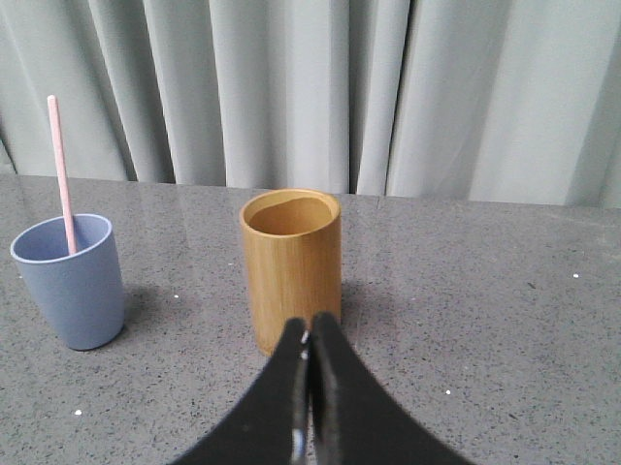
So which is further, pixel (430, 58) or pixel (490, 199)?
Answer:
pixel (490, 199)
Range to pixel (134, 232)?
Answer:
612 millimeters
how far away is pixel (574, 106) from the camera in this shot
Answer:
581 millimeters
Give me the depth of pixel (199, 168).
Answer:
750 millimeters
